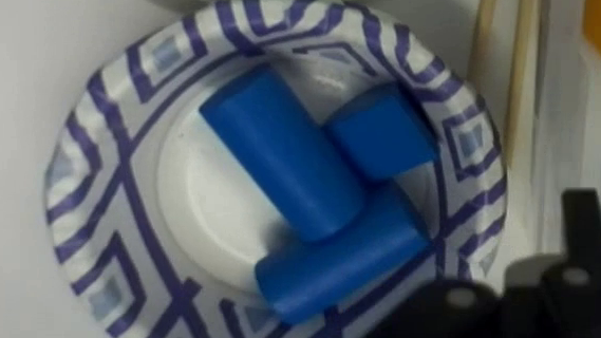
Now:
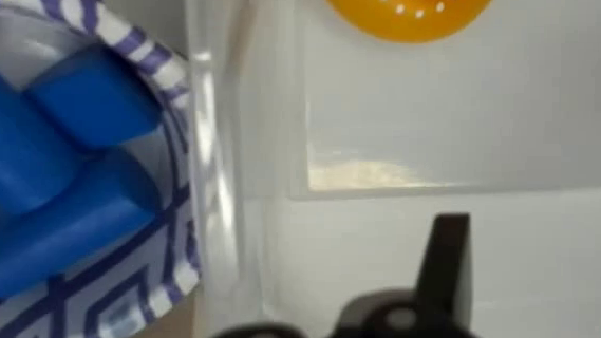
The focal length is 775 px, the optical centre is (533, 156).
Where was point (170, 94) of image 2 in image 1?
[457, 120]
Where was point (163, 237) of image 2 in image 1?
[431, 265]
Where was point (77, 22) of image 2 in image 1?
[390, 52]
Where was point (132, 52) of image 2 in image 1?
[431, 80]
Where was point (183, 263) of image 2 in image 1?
hidden
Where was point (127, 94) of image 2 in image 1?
[412, 125]
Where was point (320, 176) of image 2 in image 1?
hidden
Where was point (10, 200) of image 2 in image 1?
[310, 227]
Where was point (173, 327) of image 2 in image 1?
out of view
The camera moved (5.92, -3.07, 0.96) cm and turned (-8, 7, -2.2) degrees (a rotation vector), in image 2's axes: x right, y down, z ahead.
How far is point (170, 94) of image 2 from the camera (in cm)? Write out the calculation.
In image 1: (457, 120)
Lens distortion: small
With the camera's turn undone = (457, 120) rotated by (8, -7, 2.2) degrees = (361, 3)
Parallax in x = 361 - 170 = 191 px
Pixels from centre = 361 - 533 = -172 px
Depth = (focal length · move right - pixels from centre · move ahead) / parallax = (775 · 5.92 - (-172) · 0.96) / 191 = (4588 - (-165.12)) / 191 = 4753.12 / 191 = 24.9 cm
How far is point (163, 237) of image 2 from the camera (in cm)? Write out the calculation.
In image 1: (431, 265)
Lens distortion: small
With the camera's turn undone = (431, 265) rotated by (8, -7, 2.2) degrees = (332, 151)
Parallax in x = 332 - 163 = 169 px
Pixels from centre = 332 - 533 = -201 px
Depth = (focal length · move right - pixels from centre · move ahead) / parallax = (775 · 5.92 - (-201) · 0.96) / 169 = (4588 - (-192.96)) / 169 = 4780.96 / 169 = 28.3 cm
